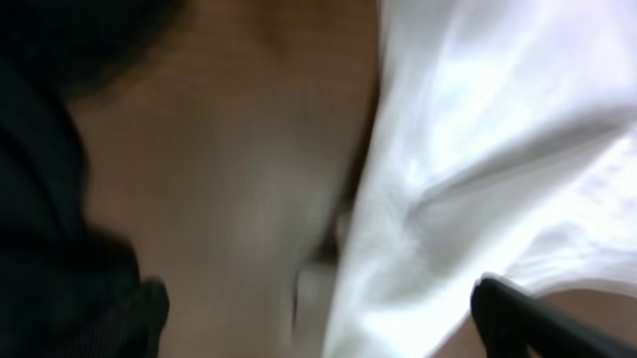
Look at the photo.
| lateral correction for the cloth at pixel (499, 189) | 126 millimetres to the right |
| the cloth at pixel (499, 189) distance to camera | 226 millimetres |
